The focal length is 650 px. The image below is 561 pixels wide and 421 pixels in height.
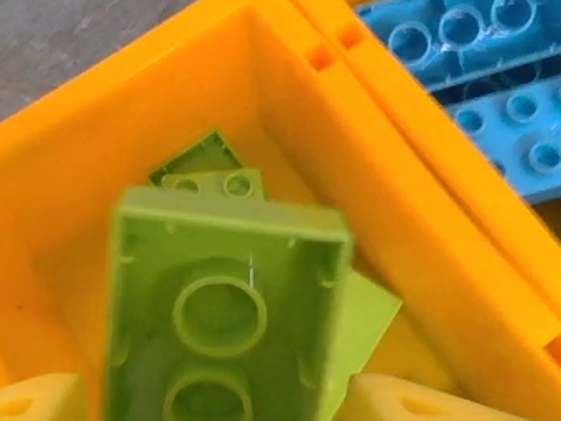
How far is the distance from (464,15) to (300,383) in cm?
14.4

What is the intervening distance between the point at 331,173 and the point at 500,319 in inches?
2.62

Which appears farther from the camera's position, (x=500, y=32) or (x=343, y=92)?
(x=500, y=32)

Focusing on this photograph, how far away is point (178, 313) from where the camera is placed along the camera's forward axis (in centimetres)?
9.1

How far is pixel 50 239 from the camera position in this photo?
0.214 metres

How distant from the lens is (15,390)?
82 mm

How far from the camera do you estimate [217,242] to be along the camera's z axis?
0.293ft

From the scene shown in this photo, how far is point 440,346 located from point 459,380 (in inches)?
0.56

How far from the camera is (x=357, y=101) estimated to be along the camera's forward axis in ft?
0.536

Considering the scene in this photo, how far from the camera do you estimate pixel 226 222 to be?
0.087 metres

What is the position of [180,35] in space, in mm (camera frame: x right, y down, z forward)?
(-27, -47, 170)

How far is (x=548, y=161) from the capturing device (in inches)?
7.52

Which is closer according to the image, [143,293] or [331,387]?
[143,293]

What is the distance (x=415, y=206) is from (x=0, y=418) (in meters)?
0.108

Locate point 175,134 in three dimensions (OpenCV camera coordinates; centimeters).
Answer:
(-3.4, -2.5, 20.6)

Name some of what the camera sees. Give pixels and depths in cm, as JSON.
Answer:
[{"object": "lime green studded brick", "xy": [217, 344], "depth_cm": 9.3}]

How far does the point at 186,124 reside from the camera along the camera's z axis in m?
0.205

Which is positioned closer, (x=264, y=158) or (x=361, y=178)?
(x=361, y=178)
